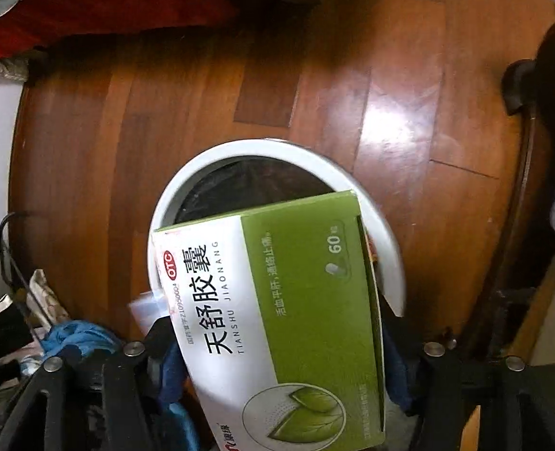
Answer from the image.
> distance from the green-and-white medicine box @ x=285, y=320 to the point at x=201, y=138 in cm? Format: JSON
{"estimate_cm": 54.7}
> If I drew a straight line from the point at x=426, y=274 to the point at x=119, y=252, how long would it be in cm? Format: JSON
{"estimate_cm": 71.9}
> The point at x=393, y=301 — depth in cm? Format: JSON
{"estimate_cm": 18.6}
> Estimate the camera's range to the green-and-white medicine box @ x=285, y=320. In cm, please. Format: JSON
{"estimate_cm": 8.0}
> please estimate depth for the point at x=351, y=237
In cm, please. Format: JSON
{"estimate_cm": 7.8}
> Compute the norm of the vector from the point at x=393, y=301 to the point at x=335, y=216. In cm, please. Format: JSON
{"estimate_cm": 13.7}
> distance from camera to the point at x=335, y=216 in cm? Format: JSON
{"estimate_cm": 7.8}
